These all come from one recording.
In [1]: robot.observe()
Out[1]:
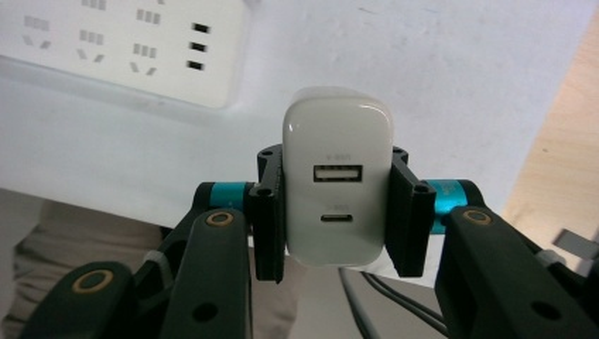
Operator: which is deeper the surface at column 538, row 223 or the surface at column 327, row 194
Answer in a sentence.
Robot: That would be the surface at column 538, row 223.
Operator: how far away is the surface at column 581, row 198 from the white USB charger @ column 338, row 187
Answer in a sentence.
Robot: It's about 13.6 inches.
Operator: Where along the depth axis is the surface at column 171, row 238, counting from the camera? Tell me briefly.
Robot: Maybe 2.9 inches.
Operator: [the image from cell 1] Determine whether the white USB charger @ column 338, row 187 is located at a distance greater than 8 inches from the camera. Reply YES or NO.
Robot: NO.
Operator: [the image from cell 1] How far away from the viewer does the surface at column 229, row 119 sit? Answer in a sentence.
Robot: I'd estimate 11.0 inches.
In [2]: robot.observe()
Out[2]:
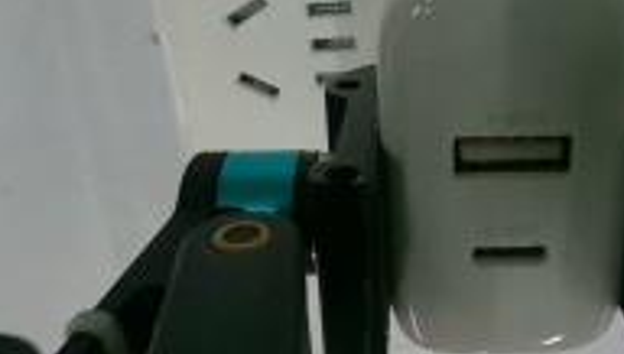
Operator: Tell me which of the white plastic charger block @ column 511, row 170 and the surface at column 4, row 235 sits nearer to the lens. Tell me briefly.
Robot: Going with the white plastic charger block @ column 511, row 170.
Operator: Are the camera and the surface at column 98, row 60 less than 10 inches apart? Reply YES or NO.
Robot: YES.
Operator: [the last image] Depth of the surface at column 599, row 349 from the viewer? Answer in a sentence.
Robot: The surface at column 599, row 349 sits about 7.3 inches away.
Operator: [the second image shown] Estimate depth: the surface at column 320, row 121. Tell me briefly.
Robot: Looks like 5.2 inches.
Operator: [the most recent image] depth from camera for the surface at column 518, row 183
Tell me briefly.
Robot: 3.3 inches, roughly.
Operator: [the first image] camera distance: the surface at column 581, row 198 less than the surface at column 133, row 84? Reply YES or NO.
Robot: NO.
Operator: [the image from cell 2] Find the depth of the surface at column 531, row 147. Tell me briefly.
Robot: Roughly 3.2 inches from the viewpoint.
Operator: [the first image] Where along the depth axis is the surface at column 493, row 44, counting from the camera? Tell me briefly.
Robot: 10.2 inches, roughly.
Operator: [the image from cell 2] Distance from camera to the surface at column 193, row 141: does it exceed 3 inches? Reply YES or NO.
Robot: YES.
